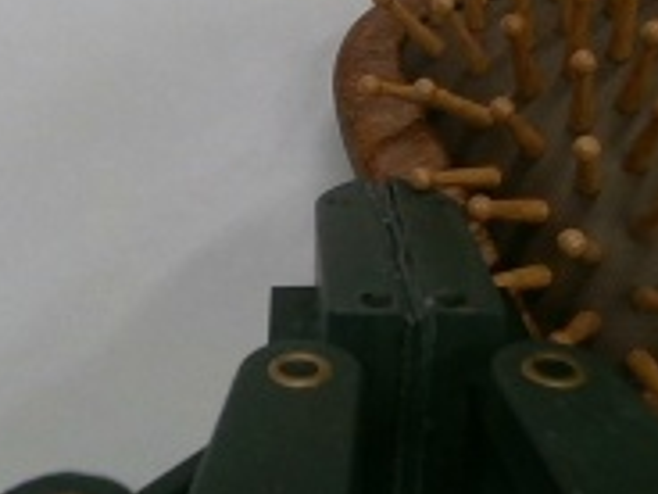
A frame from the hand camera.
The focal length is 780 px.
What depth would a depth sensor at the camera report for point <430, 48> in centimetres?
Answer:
around 11.8 cm
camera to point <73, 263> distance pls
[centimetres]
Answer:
around 12.6 cm
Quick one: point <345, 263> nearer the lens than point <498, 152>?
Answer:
yep
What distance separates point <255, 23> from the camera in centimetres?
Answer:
around 14.6 cm
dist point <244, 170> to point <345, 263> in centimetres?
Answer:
around 5.3 cm
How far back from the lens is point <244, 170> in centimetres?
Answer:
around 13.3 cm
